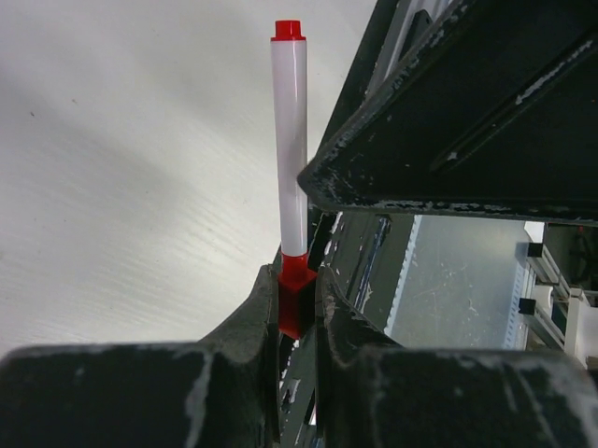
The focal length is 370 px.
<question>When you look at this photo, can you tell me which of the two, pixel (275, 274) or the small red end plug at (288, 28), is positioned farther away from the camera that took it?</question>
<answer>pixel (275, 274)</answer>
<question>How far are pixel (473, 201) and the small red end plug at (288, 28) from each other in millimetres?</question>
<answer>63</answer>
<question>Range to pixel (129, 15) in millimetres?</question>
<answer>205</answer>
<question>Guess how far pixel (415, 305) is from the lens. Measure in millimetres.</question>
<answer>415</answer>
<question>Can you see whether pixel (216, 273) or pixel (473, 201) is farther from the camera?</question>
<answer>pixel (216, 273)</answer>
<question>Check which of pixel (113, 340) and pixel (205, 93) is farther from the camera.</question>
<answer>pixel (205, 93)</answer>
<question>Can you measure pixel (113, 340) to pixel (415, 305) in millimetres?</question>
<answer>318</answer>
